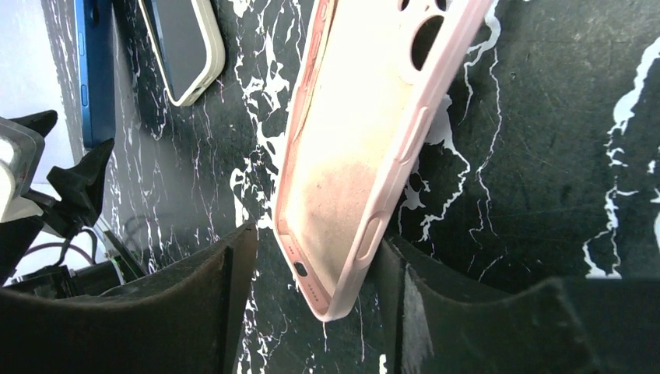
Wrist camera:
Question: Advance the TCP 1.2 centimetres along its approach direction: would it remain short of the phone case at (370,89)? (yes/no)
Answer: Yes.

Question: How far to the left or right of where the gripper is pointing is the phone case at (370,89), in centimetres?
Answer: About 2.3 centimetres to the right, I think.

